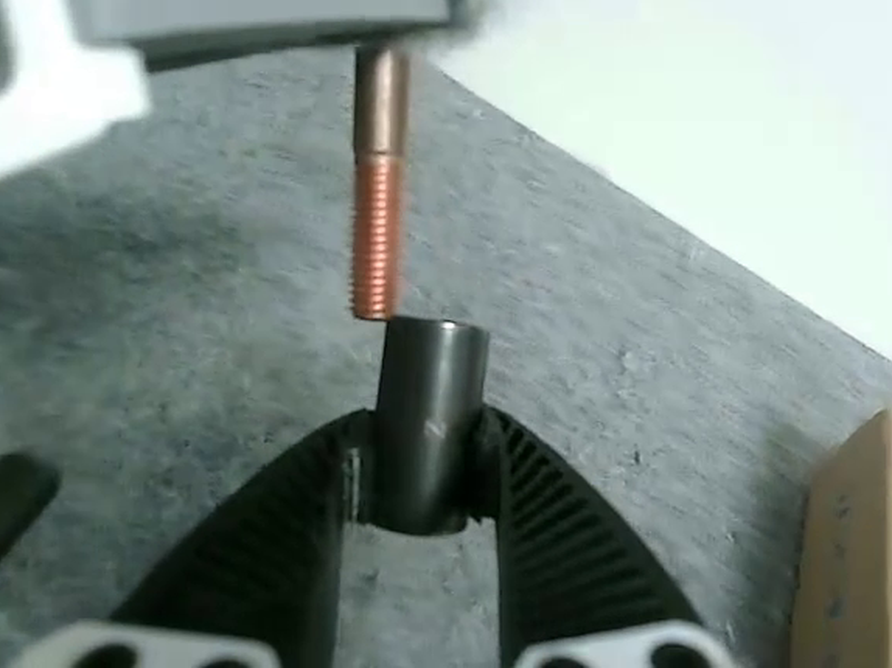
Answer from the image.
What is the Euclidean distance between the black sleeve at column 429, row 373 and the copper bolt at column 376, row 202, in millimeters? Approximately 32 mm
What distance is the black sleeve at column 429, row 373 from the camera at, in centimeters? Approximately 12.2 cm
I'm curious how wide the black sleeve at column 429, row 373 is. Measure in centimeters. Approximately 1.8 cm
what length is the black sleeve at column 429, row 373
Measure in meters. Approximately 0.037 m
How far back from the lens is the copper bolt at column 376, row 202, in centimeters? Approximately 12.7 cm
